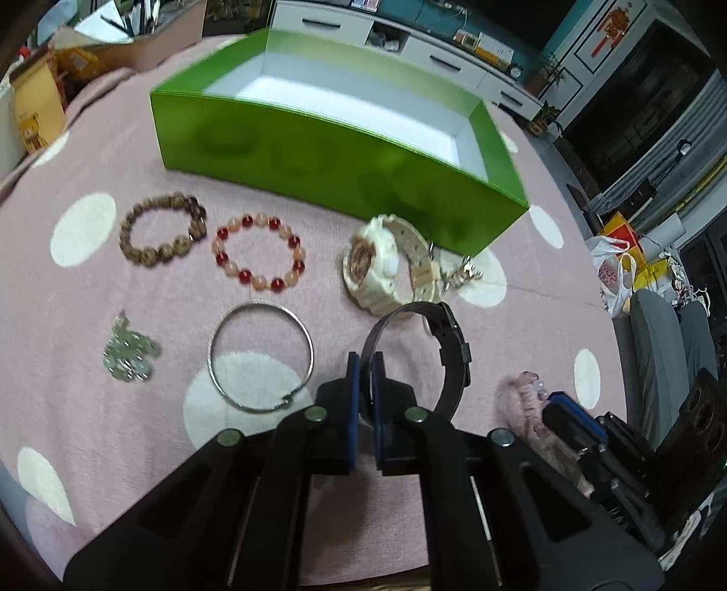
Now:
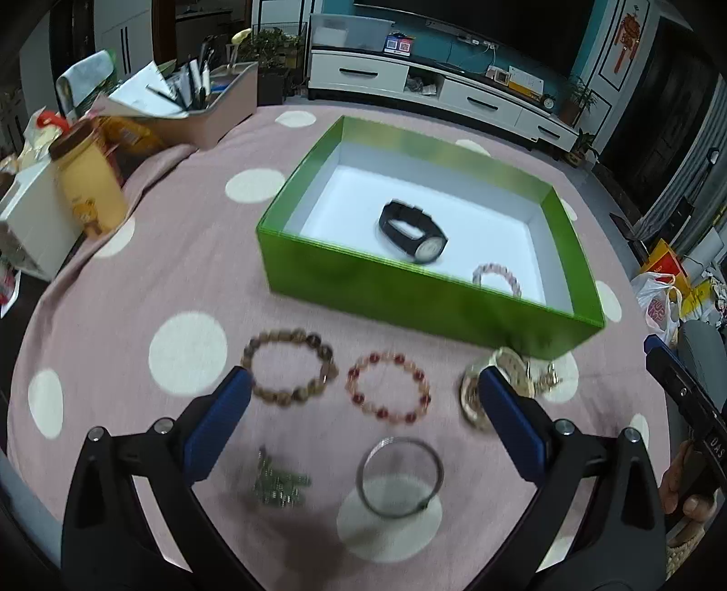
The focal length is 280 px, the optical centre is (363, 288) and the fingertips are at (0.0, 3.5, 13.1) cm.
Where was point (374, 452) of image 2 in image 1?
[230, 320]
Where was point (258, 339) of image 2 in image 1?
[141, 206]
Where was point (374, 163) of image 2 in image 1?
[296, 71]
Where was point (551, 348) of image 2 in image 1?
[467, 241]
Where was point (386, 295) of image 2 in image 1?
[274, 155]
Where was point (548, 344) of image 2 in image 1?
[463, 236]
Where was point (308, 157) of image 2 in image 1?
[220, 48]
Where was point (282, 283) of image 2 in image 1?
[173, 155]
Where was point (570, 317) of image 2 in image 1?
[481, 182]
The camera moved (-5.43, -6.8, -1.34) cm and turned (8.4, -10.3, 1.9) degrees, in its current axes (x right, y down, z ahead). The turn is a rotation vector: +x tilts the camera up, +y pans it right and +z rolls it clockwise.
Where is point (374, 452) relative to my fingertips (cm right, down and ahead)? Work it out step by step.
Same point in image 1: (230, 320)
Lens distortion: too large to triangulate
Depth ≈ 16.5 cm
Right of the camera ≈ 0.7 cm
Down from the camera ≈ 11.1 cm
From the fingertips = (right, down, depth) - fingertips = (0.7, 11.1, 16.5) - (0.0, 3.5, 13.1) = (0.7, 7.6, 3.4) cm
Would closing now pinch that exact spot? no
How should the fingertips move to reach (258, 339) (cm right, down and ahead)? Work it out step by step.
Same point in image 1: (141, 206)
Lens distortion: too large to triangulate
Depth ≈ 19.3 cm
Right of the camera ≈ -7.7 cm
Down from the camera ≈ 3.8 cm
From the fingertips = (right, down, depth) - fingertips = (-7.7, 3.8, 19.3) - (0.0, 3.5, 13.1) = (-7.7, 0.3, 6.2) cm
Would closing now pinch that exact spot? no
